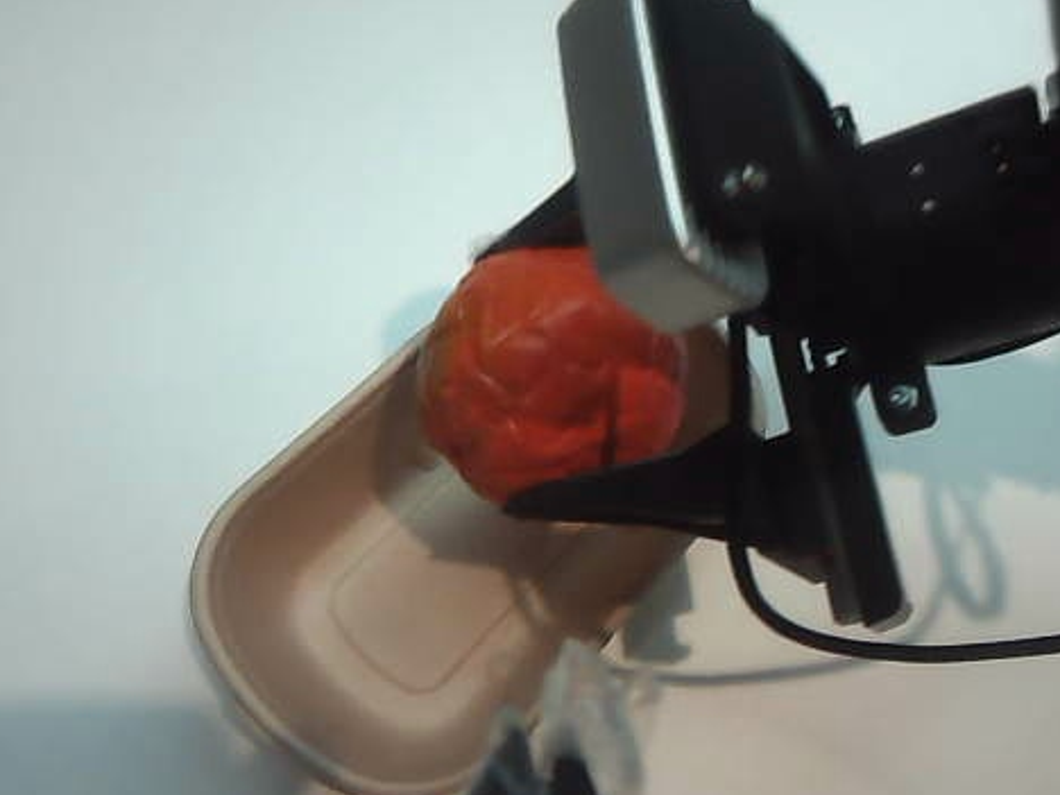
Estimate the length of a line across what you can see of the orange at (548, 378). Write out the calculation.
Physical span ≈ 6.1 cm
Endpoints: (510, 253), (578, 474)
Span in the image = sqrt((578 - 510)^2 + (474 - 253)^2) = 231 px
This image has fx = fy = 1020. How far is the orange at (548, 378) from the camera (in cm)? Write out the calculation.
Distance from the camera = focal length * physical span / span in the image = 1020 * 6.1 / 231 = 26.9 cm
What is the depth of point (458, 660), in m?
0.348
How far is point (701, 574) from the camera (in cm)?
37.4
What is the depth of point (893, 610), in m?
0.227
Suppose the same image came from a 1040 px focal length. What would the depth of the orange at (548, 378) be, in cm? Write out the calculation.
Distance from the camera = focal length * physical span / span in the image = 1040 * 6.1 / 231 = 27.5 cm
